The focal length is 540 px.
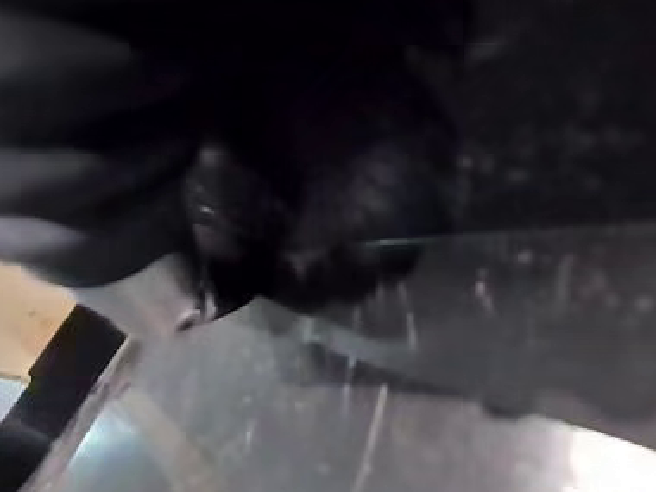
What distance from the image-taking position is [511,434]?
0.234ft

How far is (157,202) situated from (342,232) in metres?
0.036

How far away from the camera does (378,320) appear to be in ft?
0.323

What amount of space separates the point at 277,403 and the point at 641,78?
0.075 meters

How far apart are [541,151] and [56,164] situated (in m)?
0.060

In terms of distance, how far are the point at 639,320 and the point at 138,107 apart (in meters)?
0.068

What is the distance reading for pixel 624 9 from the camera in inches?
2.65

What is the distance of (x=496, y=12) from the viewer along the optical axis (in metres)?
0.071

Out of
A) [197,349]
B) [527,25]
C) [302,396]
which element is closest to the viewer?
[527,25]

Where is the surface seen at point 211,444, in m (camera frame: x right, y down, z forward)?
(-0.023, 0.039, 0.104)

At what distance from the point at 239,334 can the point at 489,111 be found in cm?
6.9

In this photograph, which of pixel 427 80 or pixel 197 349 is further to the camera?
pixel 197 349

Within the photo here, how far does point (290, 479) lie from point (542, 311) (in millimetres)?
44

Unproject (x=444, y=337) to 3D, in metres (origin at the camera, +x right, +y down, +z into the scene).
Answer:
(0.019, 0.015, 0.087)

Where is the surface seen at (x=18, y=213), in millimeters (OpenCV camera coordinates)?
(-35, -4, 61)

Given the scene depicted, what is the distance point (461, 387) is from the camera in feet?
0.268

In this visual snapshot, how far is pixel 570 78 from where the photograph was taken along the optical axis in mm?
70

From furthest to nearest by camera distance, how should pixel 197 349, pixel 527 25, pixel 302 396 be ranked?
pixel 197 349
pixel 302 396
pixel 527 25

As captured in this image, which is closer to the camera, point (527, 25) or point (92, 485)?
point (527, 25)

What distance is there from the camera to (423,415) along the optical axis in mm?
85

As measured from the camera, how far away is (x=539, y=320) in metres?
0.075

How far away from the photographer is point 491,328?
0.263ft

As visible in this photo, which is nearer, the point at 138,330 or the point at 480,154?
the point at 480,154
